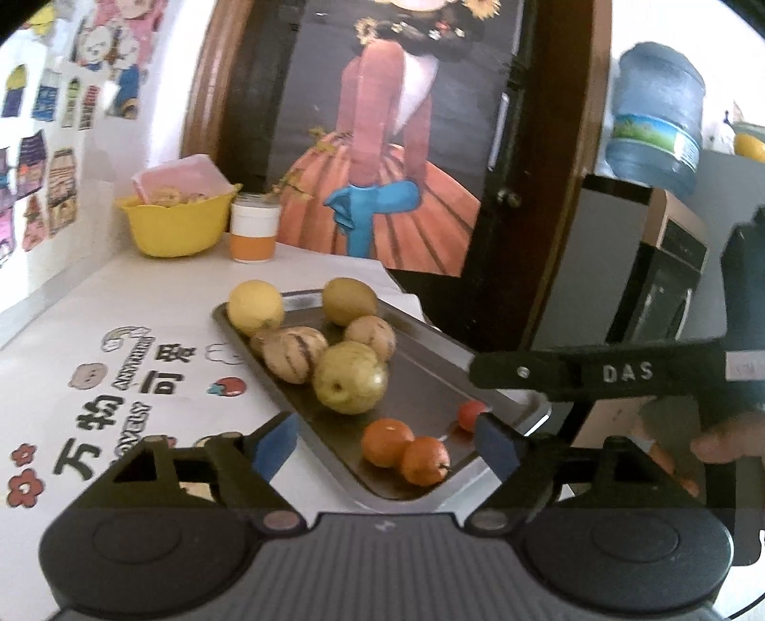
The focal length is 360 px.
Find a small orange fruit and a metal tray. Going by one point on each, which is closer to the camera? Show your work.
Small orange fruit: at (386, 438), depth ≈ 20.7 cm
Metal tray: at (429, 384), depth ≈ 30.9 cm
Compare the depths: 20.7 < 30.9
Answer: small orange fruit
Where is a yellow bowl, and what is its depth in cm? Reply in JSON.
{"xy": [181, 229], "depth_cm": 44.5}
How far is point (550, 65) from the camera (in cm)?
74.1
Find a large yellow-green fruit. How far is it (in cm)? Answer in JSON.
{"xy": [256, 307], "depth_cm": 30.5}
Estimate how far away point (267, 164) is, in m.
0.772
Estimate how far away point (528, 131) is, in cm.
87.7
